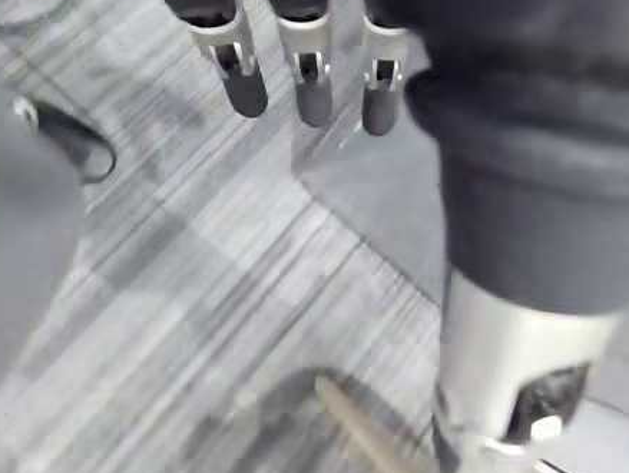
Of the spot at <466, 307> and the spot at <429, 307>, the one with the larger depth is the spot at <429, 307>.
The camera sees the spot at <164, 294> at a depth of 59.3 centimeters.
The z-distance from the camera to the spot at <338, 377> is 68.1 centimeters.
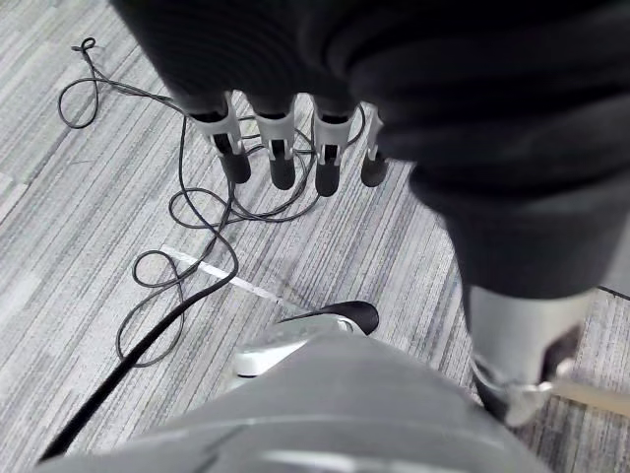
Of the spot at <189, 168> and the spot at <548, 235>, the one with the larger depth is the spot at <189, 168>.
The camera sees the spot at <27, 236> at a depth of 59.8 centimeters.
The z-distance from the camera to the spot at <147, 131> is 66.8 centimeters.
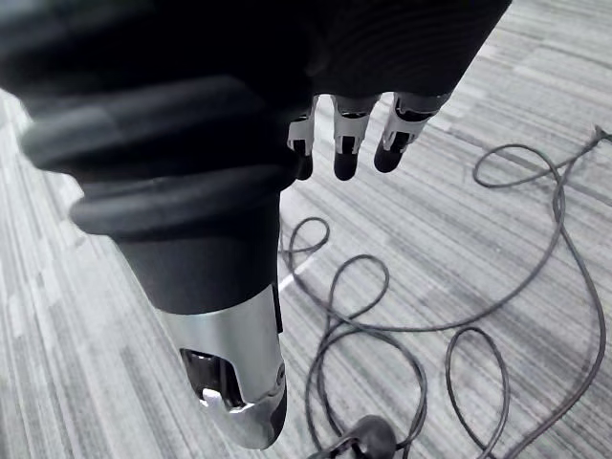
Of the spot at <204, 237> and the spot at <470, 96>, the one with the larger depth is the spot at <470, 96>.
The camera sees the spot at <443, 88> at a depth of 9.6 centimeters.
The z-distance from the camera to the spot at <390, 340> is 43.0 centimeters.
